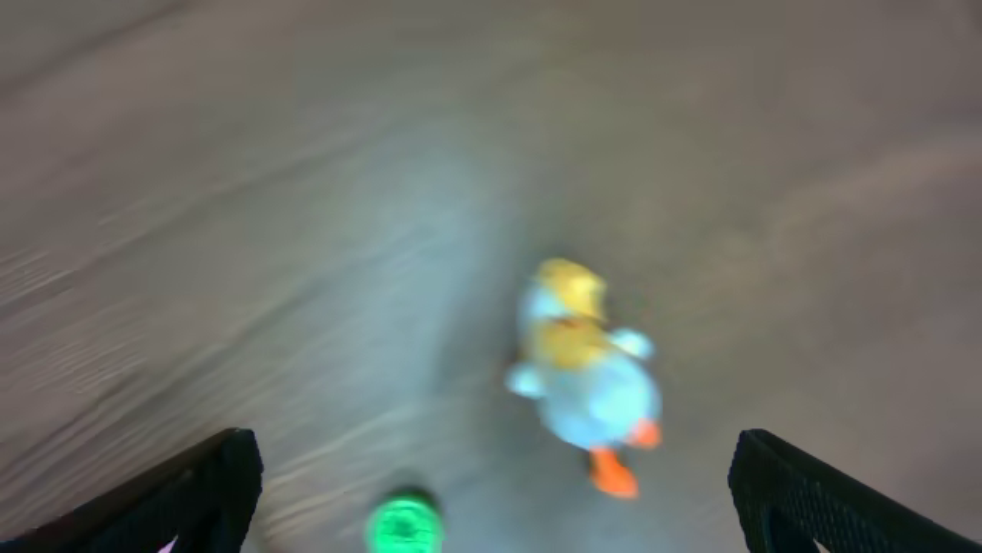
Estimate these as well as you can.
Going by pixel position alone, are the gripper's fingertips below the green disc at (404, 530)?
No.
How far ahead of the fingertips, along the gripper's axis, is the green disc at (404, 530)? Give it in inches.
7.2 in in the pointing direction.
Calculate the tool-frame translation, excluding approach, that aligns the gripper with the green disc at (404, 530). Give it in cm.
To line the gripper up with the green disc at (404, 530) in its own frame, it should move 6.2 cm left and 25.3 cm down.
